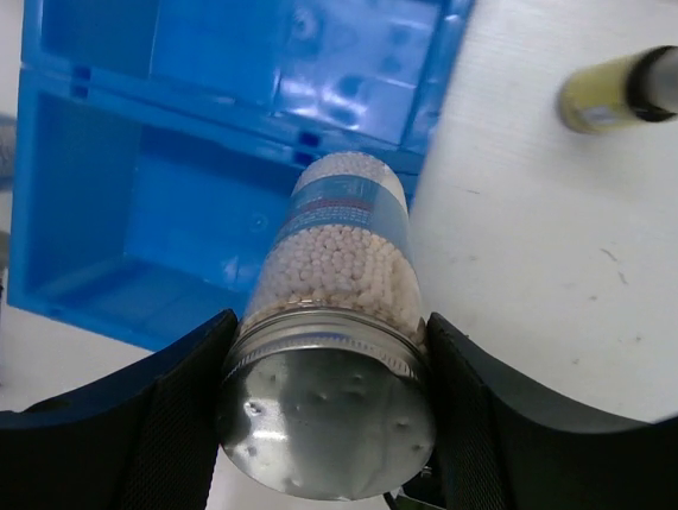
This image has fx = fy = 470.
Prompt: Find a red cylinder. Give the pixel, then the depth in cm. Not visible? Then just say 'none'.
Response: none

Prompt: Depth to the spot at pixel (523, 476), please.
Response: 6.4cm or so.

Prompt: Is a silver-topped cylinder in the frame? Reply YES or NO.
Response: YES

